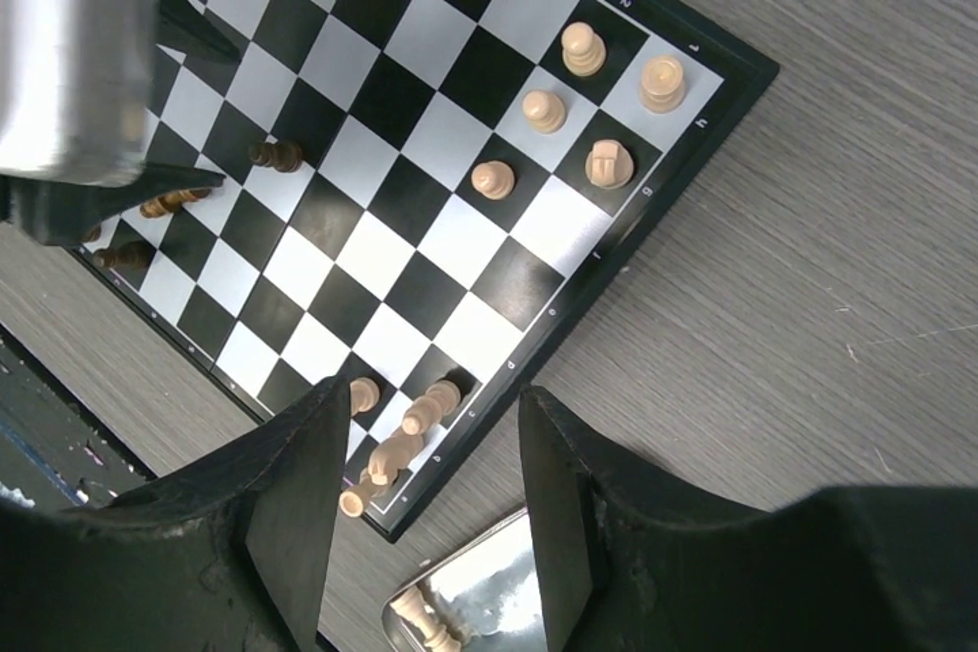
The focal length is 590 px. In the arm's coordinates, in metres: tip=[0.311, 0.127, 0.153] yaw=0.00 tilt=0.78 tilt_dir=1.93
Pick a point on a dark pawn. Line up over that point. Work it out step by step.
Dark pawn: at (272, 155)
Where the gripper would land: (528, 321)
Gap right in the image: about -0.117 m
Gap up in the image: about 0.075 m
Image right, in the arm's axes = (cos(yaw), sin(yaw)) = (cos(0.00), sin(0.00)) = (1.000, 0.000)
Image up, in the arm's axes = (-sin(yaw), cos(yaw)) = (0.000, 1.000)
Move = gap right * image right + gap up * image up = -0.117 * (1.000, 0.000) + 0.075 * (0.000, 1.000) = (-0.117, 0.075) m
Target = tip + move = (0.311, 0.127) + (-0.117, 0.075) = (0.194, 0.202) m
Distance to move = sqrt((-0.117)^2 + 0.075^2) = 0.139 m
Lined up before the move (within 0.02 m)? 0.139 >= 0.02, so no
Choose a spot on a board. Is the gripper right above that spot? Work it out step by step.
Board: at (344, 265)
Where the gripper would land: (528, 321)
Gap right in the image: about -0.092 m
Gap up in the image: about 0.023 m
Image right, in the arm's axes = (cos(yaw), sin(yaw)) = (cos(0.00), sin(0.00)) = (1.000, 0.000)
Image up, in the arm's axes = (-sin(yaw), cos(yaw)) = (0.000, 1.000)
Move = gap right * image right + gap up * image up = -0.092 * (1.000, 0.000) + 0.023 * (0.000, 1.000) = (-0.092, 0.023) m
Target = tip + move = (0.311, 0.127) + (-0.092, 0.023) = (0.219, 0.150) m
Distance to move = sqrt((-0.092)^2 + 0.023^2) = 0.095 m
Lined up (within 0.02 m)? 0.095 >= 0.02, so no
